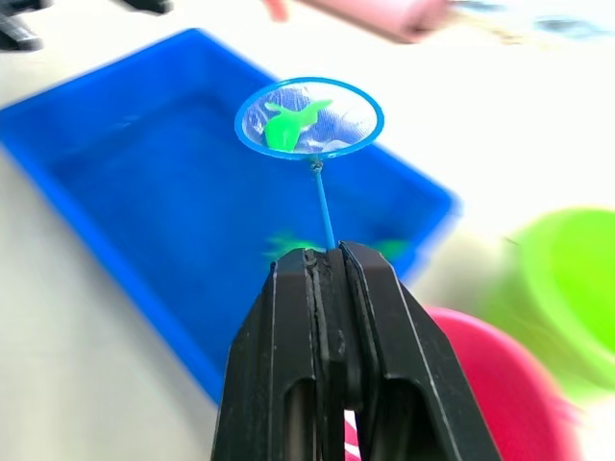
Say which is more distant from the camera: point x=323, y=95 or point x=556, y=60. -> point x=556, y=60
How much distance separates the camera from point x=597, y=32? -> 56.4 centimeters
Give the depth of point x=369, y=314 relative to the camera. -> 6.4 centimeters
